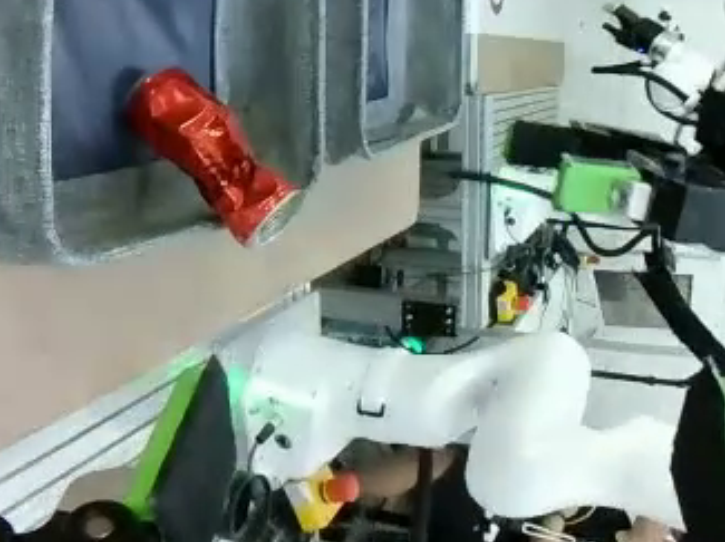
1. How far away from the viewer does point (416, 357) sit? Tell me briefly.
Approximately 96.5 centimeters.
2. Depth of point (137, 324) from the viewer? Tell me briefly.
I'd estimate 57.3 centimeters.
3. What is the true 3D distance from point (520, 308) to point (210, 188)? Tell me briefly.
Roughly 176.8 centimeters.
